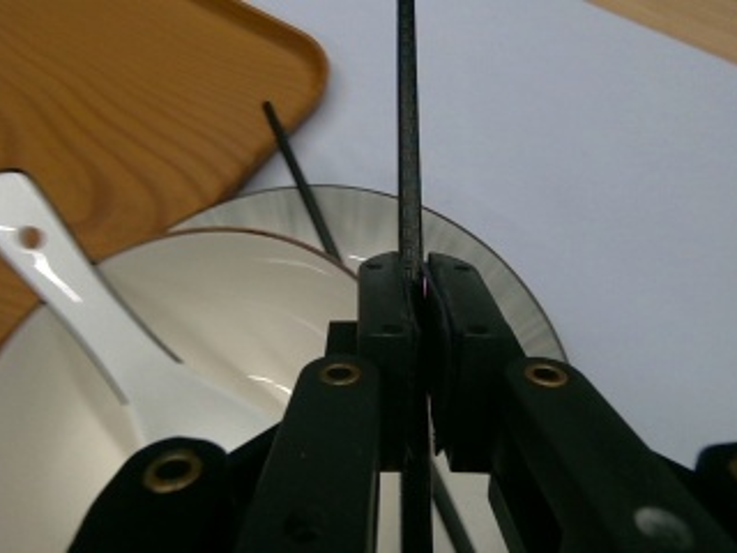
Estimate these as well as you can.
Which is the closer of the two, the plate seen at (505,286) or the white spoon seen at (79,286)? Answer: the white spoon
please estimate depth for the spot at pixel (81,47)
(Unit: m) Answer: roughly 0.268 m
Please tell me whether the cream bowl seen at (229,300) or the spot at pixel (201,478) is farther from the camera. Answer: the cream bowl seen at (229,300)
camera to the spot at pixel (388,231) distance pls
(Unit: m) Answer: roughly 0.203 m
Check whether the spot at pixel (606,305) lies at a greater depth than the spot at pixel (263,379). Answer: yes
Give me the depth of the spot at pixel (627,240). (Unit: m) Answer: roughly 0.228 m
What's the distance from my viewpoint to the spot at pixel (51,496), in m? Answer: roughly 0.137 m
